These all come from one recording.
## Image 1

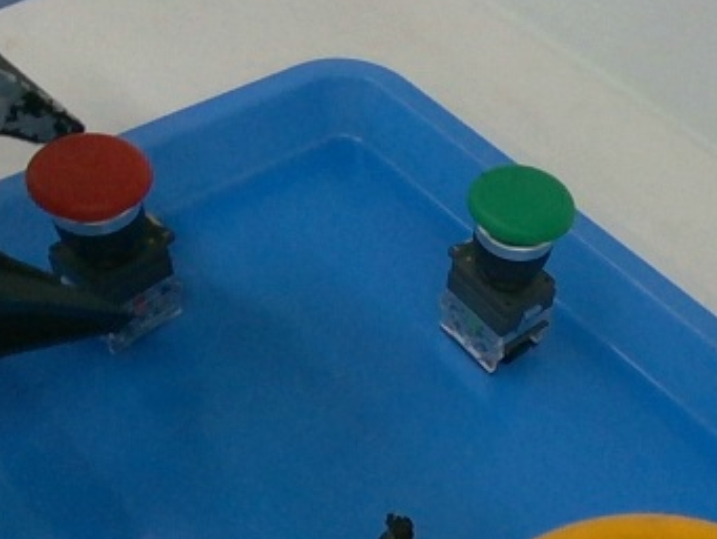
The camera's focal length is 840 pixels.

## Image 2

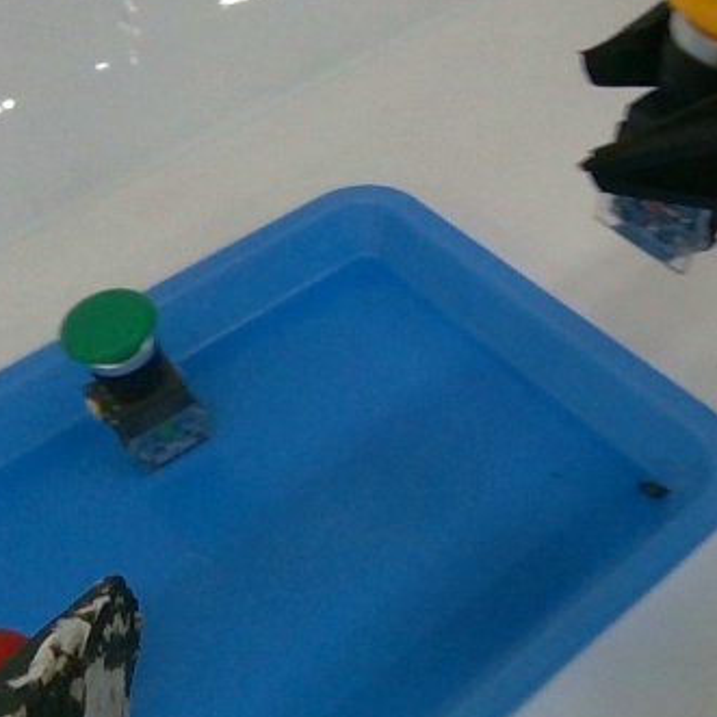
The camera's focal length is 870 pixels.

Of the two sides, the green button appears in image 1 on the right.
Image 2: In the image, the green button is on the left.
